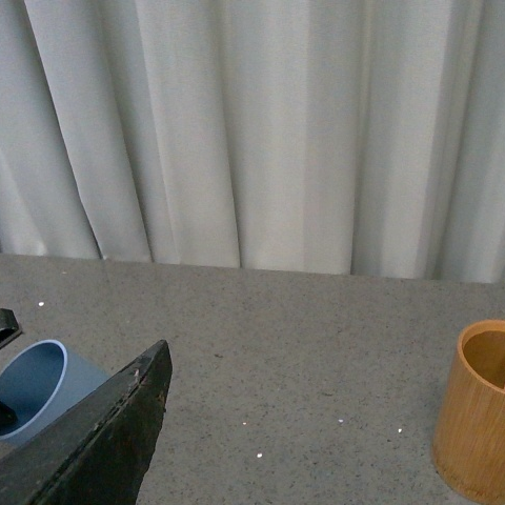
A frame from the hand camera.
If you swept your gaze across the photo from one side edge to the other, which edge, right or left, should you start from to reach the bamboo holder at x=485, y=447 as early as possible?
Right
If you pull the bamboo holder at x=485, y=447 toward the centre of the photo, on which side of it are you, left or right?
Left
